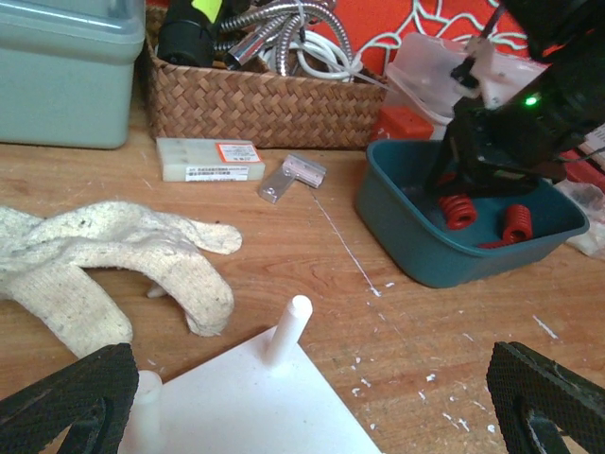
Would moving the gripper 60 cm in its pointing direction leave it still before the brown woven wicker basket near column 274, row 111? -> no
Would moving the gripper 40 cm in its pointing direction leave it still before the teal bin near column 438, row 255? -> no
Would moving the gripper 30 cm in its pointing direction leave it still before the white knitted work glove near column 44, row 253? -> no
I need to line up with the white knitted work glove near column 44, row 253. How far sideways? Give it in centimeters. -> About 16.6 cm left, I think.
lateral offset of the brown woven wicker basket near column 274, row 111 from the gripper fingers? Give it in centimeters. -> Looks like 4.0 cm left.
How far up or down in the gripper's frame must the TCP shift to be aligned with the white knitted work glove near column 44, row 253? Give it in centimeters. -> Shift 3.8 cm down.
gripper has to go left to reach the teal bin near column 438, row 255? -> no
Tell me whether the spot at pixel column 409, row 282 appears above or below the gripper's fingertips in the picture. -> In the picture, the spot at pixel column 409, row 282 is above the gripper's fingertips.
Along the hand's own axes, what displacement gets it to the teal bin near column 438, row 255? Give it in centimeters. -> The gripper should go 10.3 cm right, 7.7 cm down and 19.3 cm forward.
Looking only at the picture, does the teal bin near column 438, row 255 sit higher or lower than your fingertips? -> The teal bin near column 438, row 255 is higher in the picture.
